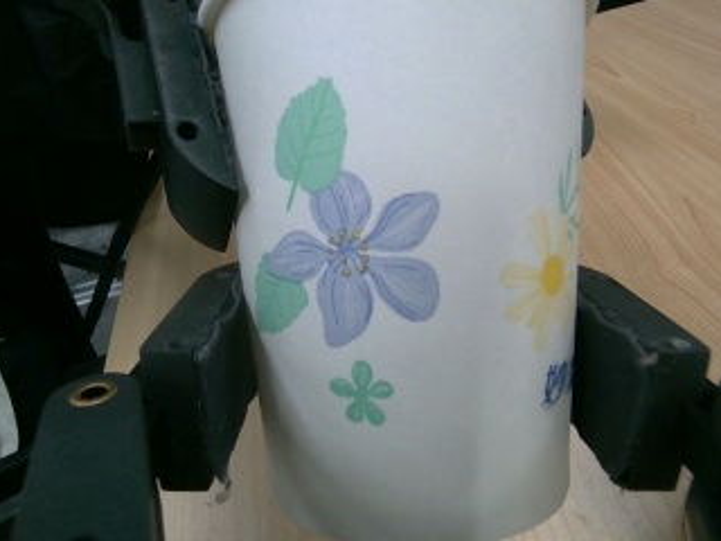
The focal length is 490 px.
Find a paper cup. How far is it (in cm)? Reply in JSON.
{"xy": [404, 100], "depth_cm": 5.8}
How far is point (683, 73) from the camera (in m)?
0.382
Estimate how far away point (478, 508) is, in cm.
7.1
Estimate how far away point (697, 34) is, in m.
0.422
